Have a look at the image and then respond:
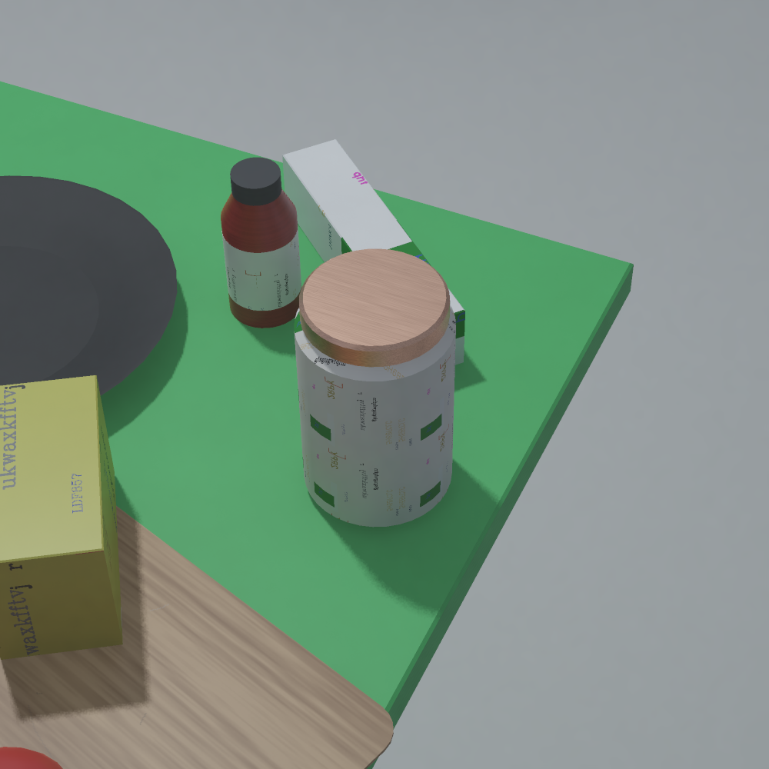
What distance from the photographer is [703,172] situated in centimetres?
219.9

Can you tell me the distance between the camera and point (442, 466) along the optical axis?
940 millimetres

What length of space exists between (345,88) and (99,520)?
1.560m

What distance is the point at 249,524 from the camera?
0.956m

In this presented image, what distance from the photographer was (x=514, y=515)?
179.7 centimetres

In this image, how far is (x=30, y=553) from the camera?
838 millimetres

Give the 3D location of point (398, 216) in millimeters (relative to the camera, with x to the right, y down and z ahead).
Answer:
(10, -113, 1143)

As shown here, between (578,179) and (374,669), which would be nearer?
(374,669)

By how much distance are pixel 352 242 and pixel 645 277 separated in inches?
41.60

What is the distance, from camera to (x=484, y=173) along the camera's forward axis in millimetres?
2202

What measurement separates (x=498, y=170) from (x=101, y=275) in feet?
3.876

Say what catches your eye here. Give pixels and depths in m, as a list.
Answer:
- bottle (261, 246): 1.020 m
- box (57, 520): 0.852 m

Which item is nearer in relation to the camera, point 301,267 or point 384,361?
point 384,361

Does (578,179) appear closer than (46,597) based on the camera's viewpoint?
No

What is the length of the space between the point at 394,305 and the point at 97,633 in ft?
0.756

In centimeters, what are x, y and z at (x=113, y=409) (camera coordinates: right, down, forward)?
(-16.3, 1.5, 102.0)

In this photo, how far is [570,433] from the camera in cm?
188.0

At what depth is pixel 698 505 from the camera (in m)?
1.804
